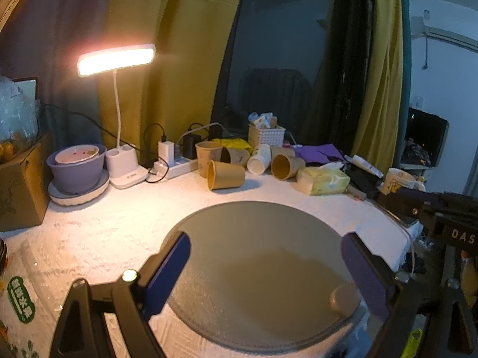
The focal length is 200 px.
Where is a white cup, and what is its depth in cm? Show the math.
Position in the image: (258, 162)
Opposite edges: (252, 173), (269, 145)
Size in pixels = sqrt((269 - 252)**2 + (173 - 145)**2) = 33 px
Real size ~ 10.1 cm
Distance from the camera = focal length * real size / size in pixels = 200 * 10.1 / 33 = 61.2 cm
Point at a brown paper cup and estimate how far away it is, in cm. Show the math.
Position in the image: (224, 175)
Opposite edges: (207, 175), (244, 175)
Size in pixels = 244 - 207 = 37 px
Real size ~ 9.0 cm
Distance from the camera = focal length * real size / size in pixels = 200 * 9.0 / 37 = 48.6 cm
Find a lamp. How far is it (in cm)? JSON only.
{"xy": [126, 172], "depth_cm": 43.3}
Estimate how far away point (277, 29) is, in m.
0.728
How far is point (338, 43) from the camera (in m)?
1.030
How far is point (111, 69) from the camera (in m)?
0.251
